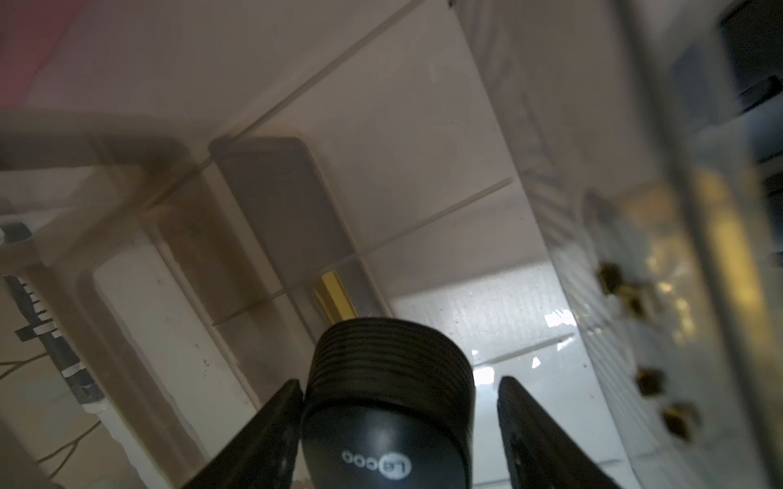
Straight-line range from the fingertips to the black mouse at x=390, y=406: 25mm.
